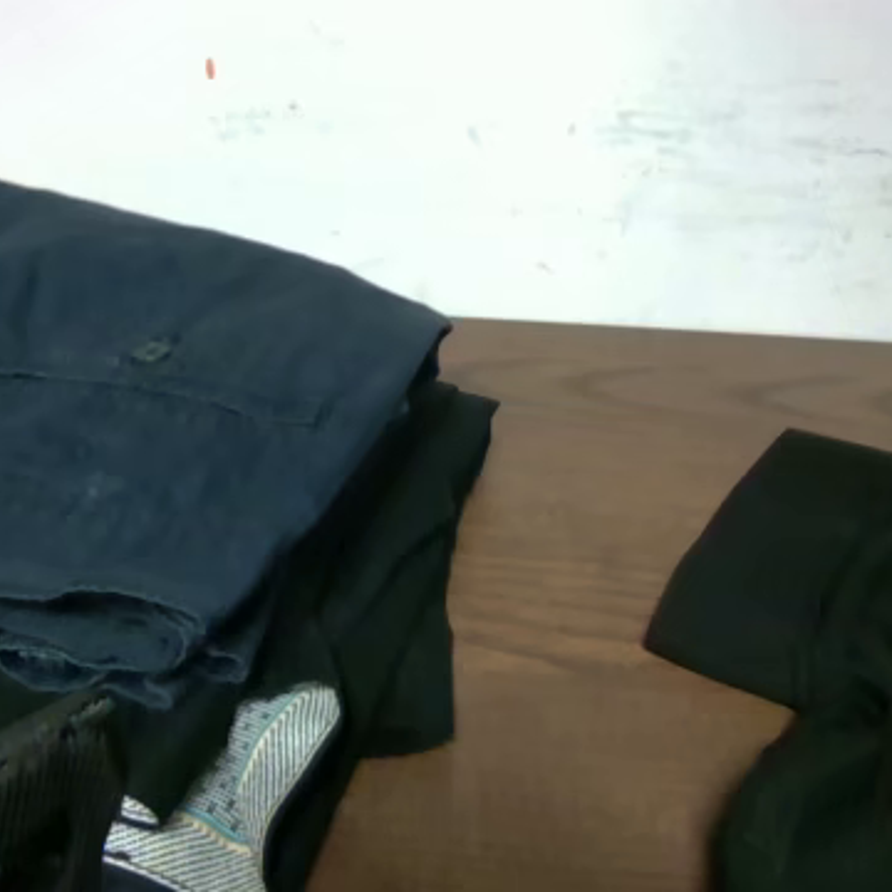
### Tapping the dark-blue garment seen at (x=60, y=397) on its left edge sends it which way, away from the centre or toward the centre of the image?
Toward the centre.

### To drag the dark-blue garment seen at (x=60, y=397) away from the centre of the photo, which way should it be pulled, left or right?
Left.

